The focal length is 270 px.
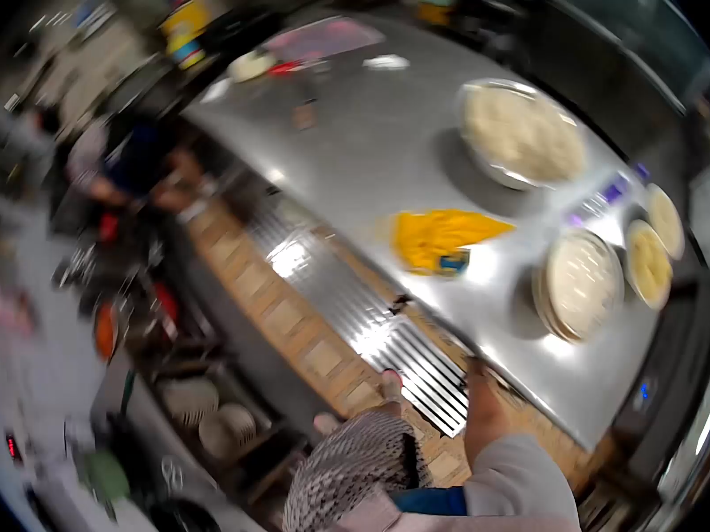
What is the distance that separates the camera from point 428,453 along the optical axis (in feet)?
3.852

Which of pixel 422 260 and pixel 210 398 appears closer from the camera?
pixel 422 260

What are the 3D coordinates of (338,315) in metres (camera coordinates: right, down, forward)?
(-0.082, 0.256, 1.394)

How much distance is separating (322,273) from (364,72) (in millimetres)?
993

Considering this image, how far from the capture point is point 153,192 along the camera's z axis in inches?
53.14

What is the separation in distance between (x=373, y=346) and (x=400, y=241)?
35.51 inches

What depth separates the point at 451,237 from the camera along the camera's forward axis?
549 millimetres

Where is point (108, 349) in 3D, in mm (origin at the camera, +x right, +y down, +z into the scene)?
(-1018, 347, 741)

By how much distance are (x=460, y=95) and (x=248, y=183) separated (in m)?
1.505

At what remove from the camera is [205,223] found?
1.526 metres

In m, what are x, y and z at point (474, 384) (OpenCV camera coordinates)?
(0.277, 0.274, 0.545)

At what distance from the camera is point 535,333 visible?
0.529 metres

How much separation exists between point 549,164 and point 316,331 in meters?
1.267

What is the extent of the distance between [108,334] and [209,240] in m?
0.878

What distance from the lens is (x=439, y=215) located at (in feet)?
1.851

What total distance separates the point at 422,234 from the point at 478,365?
0.334 m

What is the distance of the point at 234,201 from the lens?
5.272 ft

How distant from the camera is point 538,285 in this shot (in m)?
0.433

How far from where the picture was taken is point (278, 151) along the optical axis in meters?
0.742
